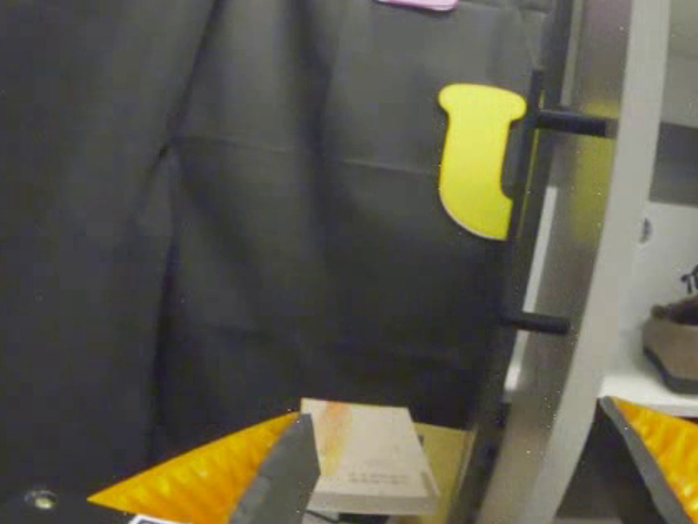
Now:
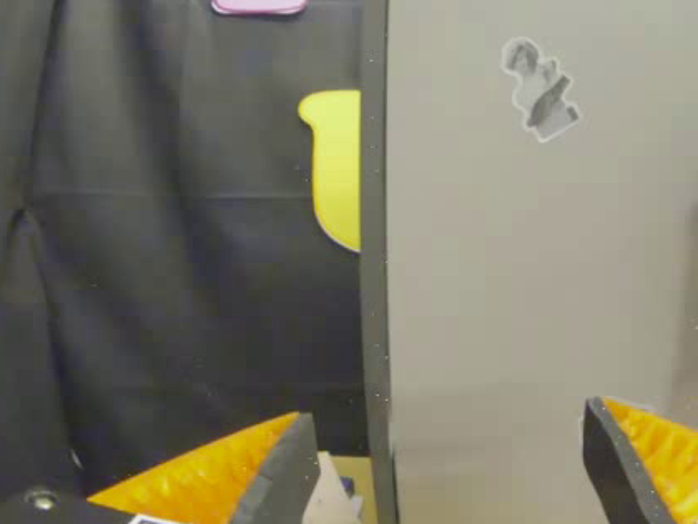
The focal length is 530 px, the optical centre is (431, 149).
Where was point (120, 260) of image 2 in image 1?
[251, 202]
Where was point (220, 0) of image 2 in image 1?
out of view
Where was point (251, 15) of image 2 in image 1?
[406, 7]
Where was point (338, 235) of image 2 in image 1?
[457, 212]
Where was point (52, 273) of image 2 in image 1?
[181, 206]
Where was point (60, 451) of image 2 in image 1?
[143, 383]
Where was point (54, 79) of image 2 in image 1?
[216, 36]
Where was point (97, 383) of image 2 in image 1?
[196, 311]
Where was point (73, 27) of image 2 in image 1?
out of view
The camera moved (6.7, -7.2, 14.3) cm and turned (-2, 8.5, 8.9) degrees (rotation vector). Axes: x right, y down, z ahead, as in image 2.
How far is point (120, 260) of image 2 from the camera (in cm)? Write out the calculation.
Match in image 1: (251, 202)
Lens distortion: too large to triangulate
Depth by eye ≈ 80.4 cm
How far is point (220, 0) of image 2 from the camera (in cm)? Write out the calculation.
Match in image 1: out of view, so can't triangulate
Depth by eye ≈ 92.2 cm
